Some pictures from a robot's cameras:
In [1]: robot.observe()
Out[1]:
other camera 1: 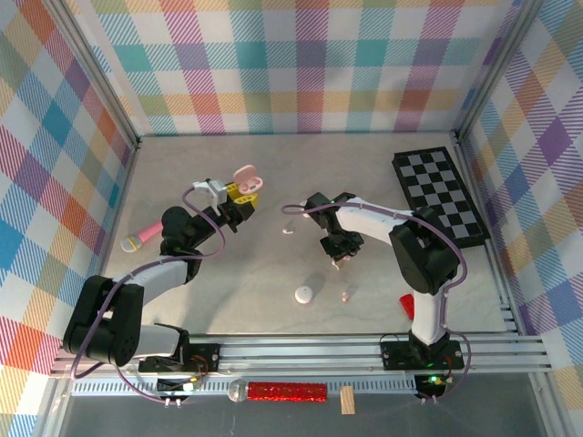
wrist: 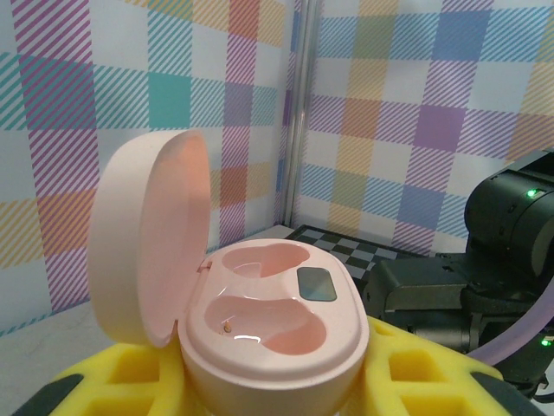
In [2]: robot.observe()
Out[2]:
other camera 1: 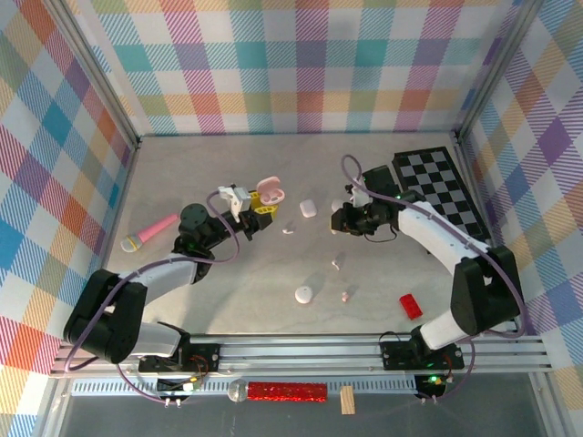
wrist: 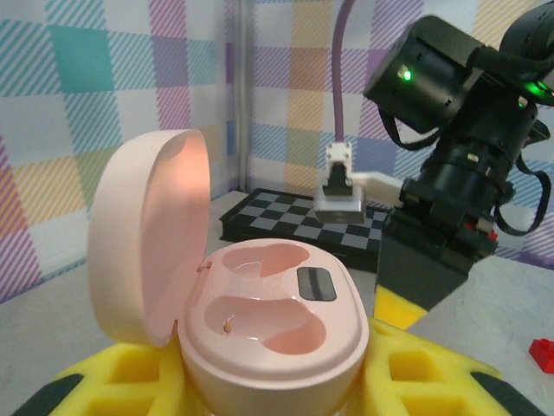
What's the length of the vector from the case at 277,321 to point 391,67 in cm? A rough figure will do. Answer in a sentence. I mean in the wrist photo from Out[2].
It comes to 23 cm.
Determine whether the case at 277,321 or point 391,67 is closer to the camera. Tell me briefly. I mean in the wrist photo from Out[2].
Going with the case at 277,321.
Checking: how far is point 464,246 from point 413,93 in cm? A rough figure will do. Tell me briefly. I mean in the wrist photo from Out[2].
Close to 11 cm.
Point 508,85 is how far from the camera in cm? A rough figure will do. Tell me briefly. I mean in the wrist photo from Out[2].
Estimated at 24 cm.
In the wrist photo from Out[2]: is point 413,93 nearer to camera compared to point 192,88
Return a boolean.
true
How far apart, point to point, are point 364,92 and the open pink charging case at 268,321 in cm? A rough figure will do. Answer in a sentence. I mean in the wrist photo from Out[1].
They're about 81 cm apart.
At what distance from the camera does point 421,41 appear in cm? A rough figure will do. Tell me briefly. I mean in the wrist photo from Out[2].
24 cm or so.
